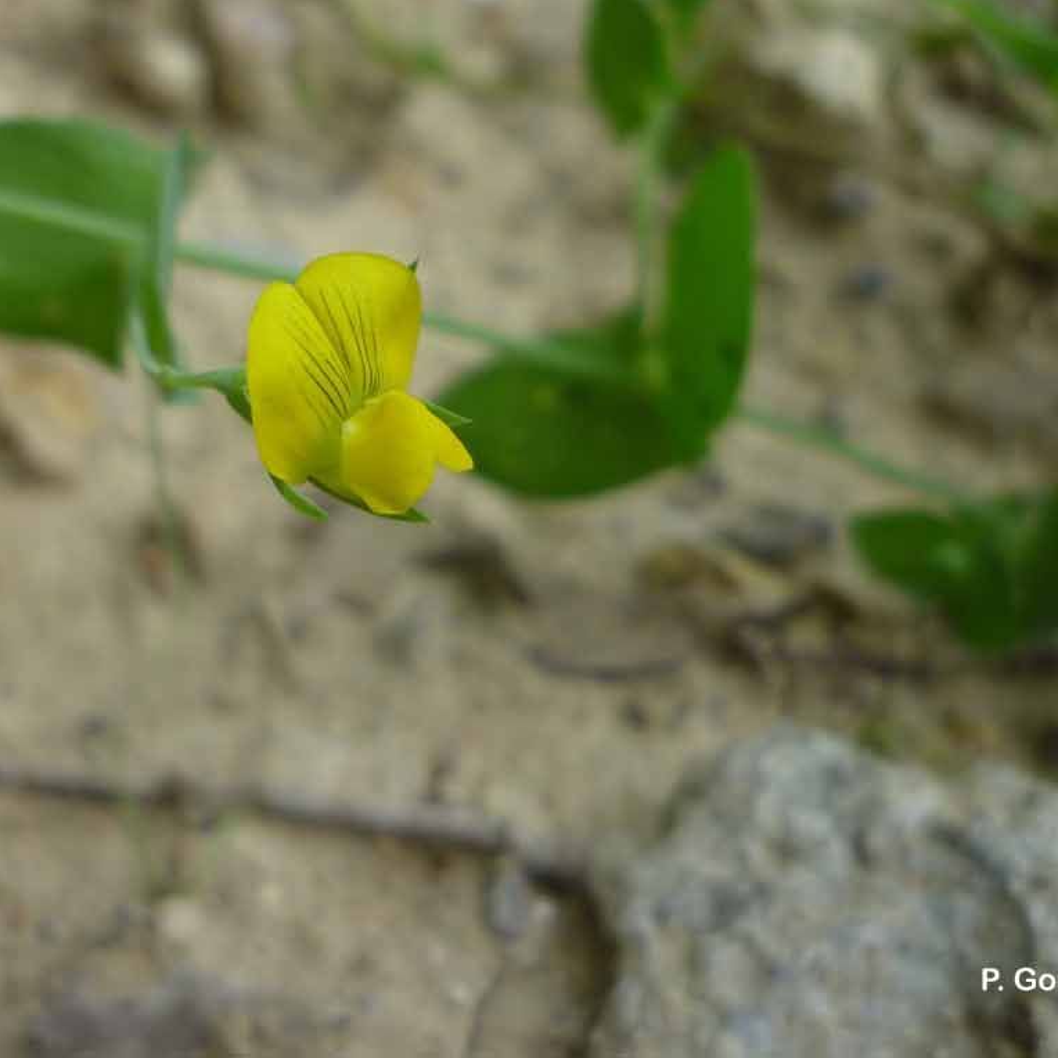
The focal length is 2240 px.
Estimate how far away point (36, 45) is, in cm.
16.3
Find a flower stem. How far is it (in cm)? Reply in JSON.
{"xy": [126, 230], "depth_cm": 11.8}
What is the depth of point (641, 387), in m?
0.13
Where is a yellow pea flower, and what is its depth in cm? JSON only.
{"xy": [346, 384], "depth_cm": 10.0}
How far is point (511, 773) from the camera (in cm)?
12.4
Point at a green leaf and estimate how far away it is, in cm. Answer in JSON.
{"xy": [2, 236], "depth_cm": 12.3}
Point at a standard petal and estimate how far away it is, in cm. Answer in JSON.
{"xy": [294, 387], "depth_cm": 9.6}
